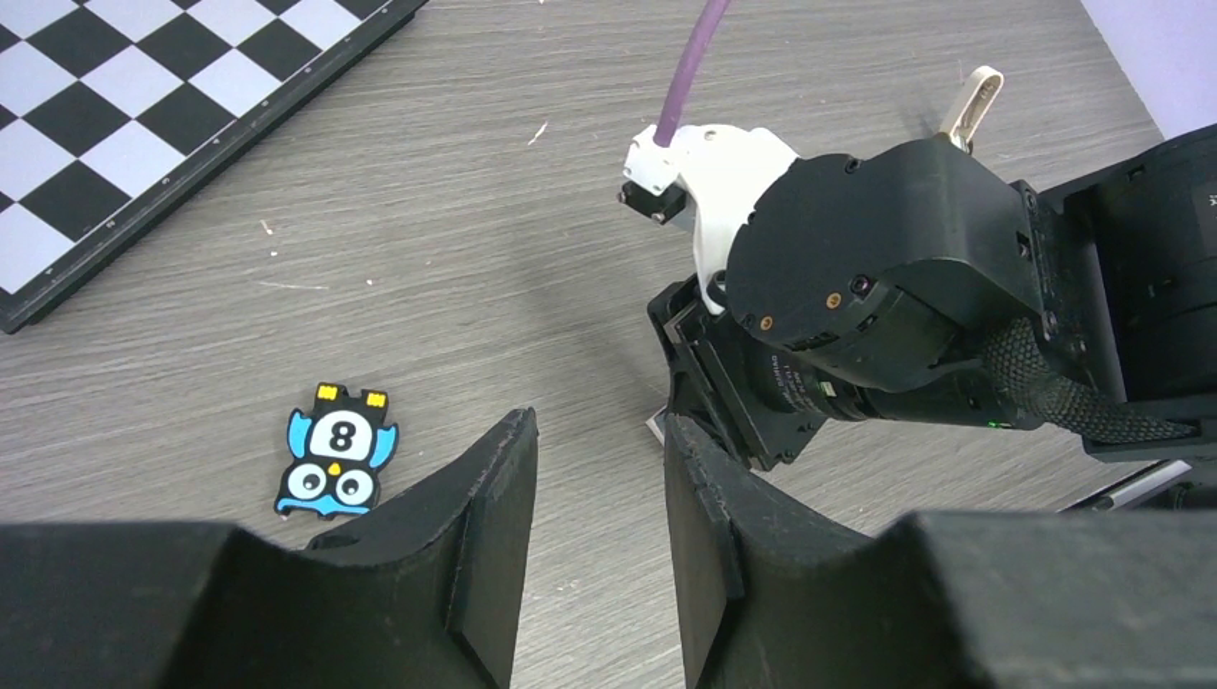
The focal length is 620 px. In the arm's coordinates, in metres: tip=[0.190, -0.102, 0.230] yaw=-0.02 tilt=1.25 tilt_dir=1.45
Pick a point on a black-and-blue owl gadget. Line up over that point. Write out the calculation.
Black-and-blue owl gadget: pixel (340, 437)
Going straight down, the gripper lands at: (496, 513)
Gap right in the image ≈ -0.084 m
Gap up in the image ≈ 0.034 m
Image right, in the arm's axes = (cos(yaw), sin(yaw)) = (cos(-0.02), sin(-0.02)) = (1.000, -0.020)
Image up, in the arm's axes = (-sin(yaw), cos(yaw)) = (0.020, 1.000)
Move = gap right · image right + gap up · image up = -0.084 · (1.000, -0.020) + 0.034 · (0.020, 1.000) = (-0.083, 0.036) m
Goal = tip + move = (0.190, -0.102) + (-0.083, 0.036) = (0.107, -0.066) m
Length of the move = √((-0.083)² + 0.036²) = 0.090 m
Already lined up (within 0.02 m)? 0.090 ≥ 0.02, so no
